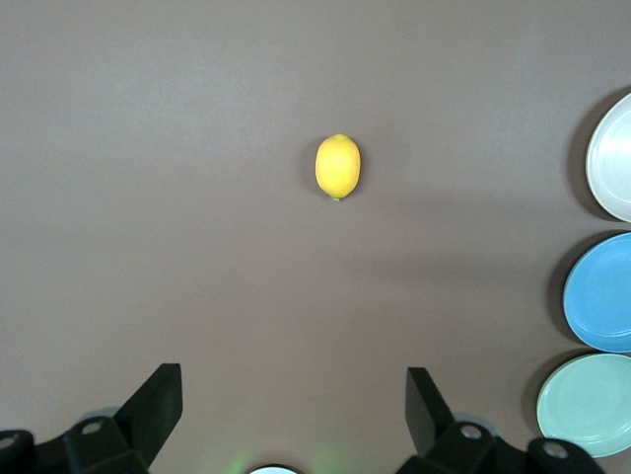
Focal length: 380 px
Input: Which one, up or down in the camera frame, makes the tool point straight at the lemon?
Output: up
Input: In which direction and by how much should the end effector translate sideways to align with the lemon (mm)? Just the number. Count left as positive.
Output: -37
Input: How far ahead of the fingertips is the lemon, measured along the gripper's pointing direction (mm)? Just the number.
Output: 363
